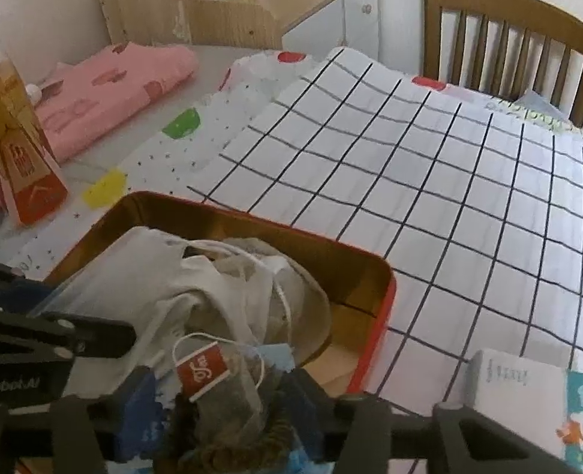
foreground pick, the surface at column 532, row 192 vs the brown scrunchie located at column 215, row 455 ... the brown scrunchie located at column 215, row 455
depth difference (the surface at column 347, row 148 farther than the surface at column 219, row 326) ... 20.4 cm
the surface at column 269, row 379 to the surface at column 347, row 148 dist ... 28.5 cm
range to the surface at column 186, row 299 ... 20.6 cm
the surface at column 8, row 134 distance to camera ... 31.0 cm
